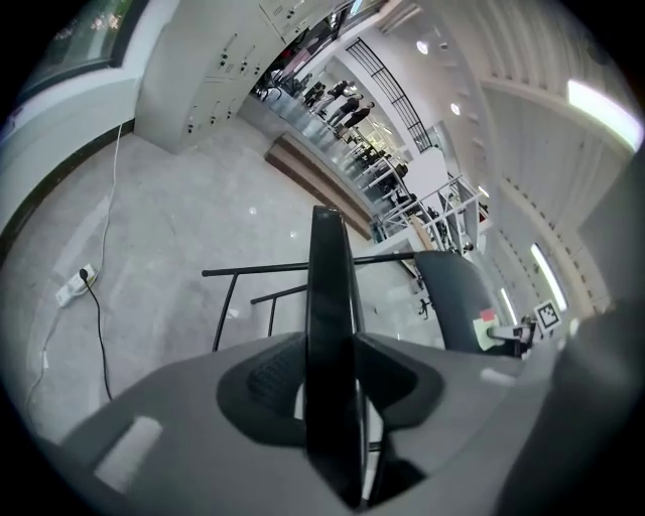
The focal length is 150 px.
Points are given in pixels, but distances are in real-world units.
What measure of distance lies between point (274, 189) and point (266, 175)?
0.167 meters

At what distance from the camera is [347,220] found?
197.1 centimetres

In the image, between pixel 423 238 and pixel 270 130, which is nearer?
pixel 423 238

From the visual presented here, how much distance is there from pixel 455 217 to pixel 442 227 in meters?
0.282

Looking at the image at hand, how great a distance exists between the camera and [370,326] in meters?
1.394

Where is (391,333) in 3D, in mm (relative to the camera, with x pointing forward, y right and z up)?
(1634, 765, -874)

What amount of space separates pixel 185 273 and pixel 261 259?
1.323 ft

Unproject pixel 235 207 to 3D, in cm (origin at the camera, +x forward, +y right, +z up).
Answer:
(85.2, -58.1, 33.4)

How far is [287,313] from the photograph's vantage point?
0.818m

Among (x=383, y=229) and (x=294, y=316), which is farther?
(x=383, y=229)

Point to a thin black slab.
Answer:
(330, 332)

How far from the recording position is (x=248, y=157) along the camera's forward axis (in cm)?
113.0

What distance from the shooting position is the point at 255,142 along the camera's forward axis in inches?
51.47

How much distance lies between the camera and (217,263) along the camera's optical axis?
2.122 ft

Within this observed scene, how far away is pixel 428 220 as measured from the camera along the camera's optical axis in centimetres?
228.7

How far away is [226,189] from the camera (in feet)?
2.768

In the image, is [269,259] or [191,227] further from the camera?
[269,259]

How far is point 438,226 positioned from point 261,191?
8.898 feet
